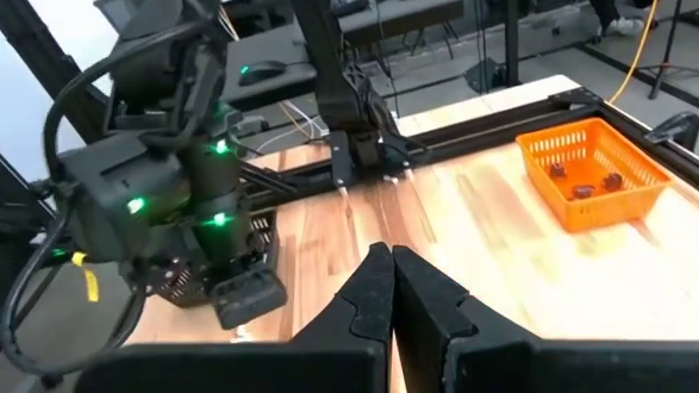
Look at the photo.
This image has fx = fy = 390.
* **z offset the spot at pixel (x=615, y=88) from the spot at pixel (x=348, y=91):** 66.5 inches
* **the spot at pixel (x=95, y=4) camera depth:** 91.9 inches
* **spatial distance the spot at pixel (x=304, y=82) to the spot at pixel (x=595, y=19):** 123.1 inches
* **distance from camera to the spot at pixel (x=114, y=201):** 9.5 inches
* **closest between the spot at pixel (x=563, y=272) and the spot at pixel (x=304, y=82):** The spot at pixel (x=563, y=272)
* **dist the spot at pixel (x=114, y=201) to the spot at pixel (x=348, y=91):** 13.6 inches
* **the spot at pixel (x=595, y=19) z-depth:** 118.0 inches
